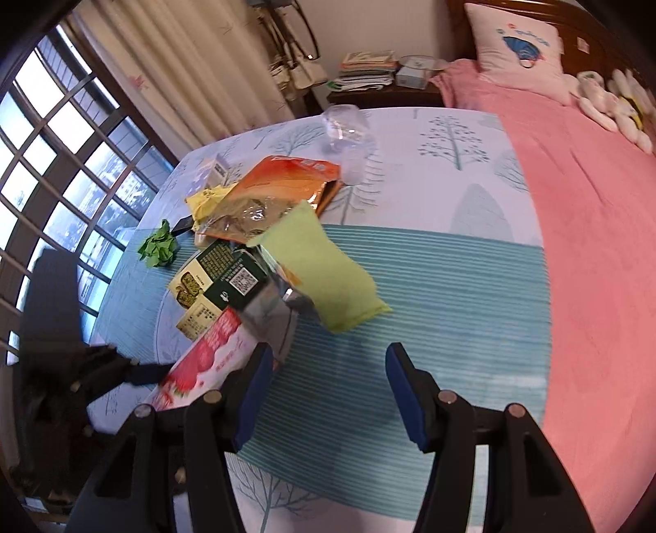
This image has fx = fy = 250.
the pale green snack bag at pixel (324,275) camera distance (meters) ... 0.16
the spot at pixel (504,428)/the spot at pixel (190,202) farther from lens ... spot at pixel (190,202)
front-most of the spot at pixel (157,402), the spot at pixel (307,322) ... spot at pixel (157,402)
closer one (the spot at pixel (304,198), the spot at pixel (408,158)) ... spot at pixel (304,198)
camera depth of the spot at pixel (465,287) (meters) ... 0.17
